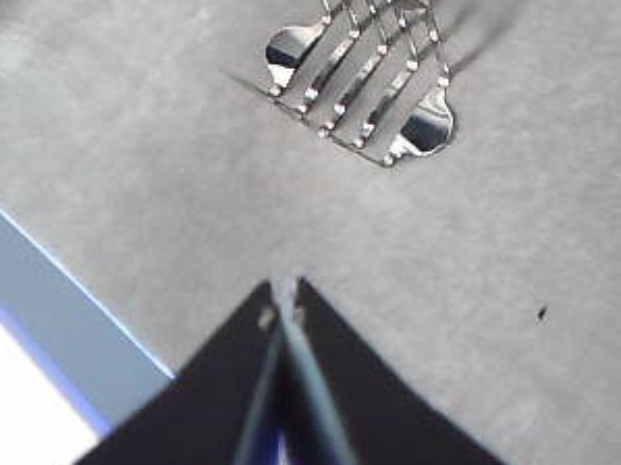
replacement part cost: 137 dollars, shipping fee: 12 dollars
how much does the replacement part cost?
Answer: 137 dollars
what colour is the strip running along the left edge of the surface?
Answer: blue, a bit greyish
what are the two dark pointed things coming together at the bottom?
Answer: they're the fingers of the gripper.
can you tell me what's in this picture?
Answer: a black gripper points at a grey surface with a shiny metal lattice-like object near the top and a bluish border on the left.
Find the depth of the surface at 98,447.
Answer: 9 centimetres.
What's the depth to the spot near 366,55?
Answer: 47 centimetres.
